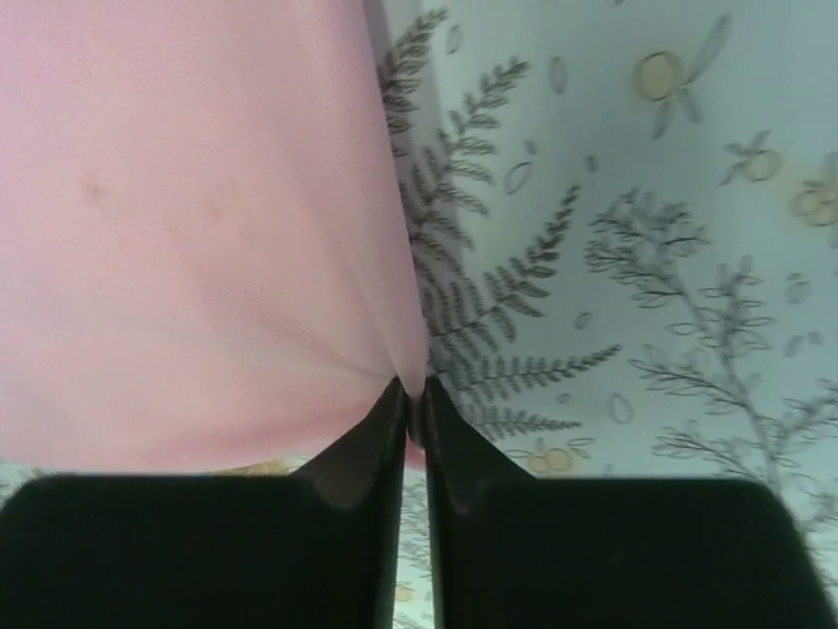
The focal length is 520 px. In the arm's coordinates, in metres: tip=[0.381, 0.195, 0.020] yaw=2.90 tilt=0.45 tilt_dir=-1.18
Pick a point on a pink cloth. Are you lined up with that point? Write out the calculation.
Pink cloth: at (211, 302)
Going straight down, the gripper lands at: (415, 384)
Error right in the image ~ -0.063 m
Error up in the image ~ 0.019 m
Image right, in the arm's axes = (cos(yaw), sin(yaw)) = (cos(2.90), sin(2.90)) = (-0.971, 0.239)
Image up, in the arm's axes = (-sin(yaw), cos(yaw)) = (-0.239, -0.971)
Move = error right * image right + error up * image up = -0.063 * (-0.971, 0.239) + 0.019 * (-0.239, -0.971) = (0.057, -0.034) m
Target = tip + move = (0.381, 0.195) + (0.057, -0.034) = (0.438, 0.161) m
Length of the move = sqrt(0.057**2 + (-0.034)**2) = 0.066 m
Lined up (within 0.02 m)? 0.066 >= 0.02, so no
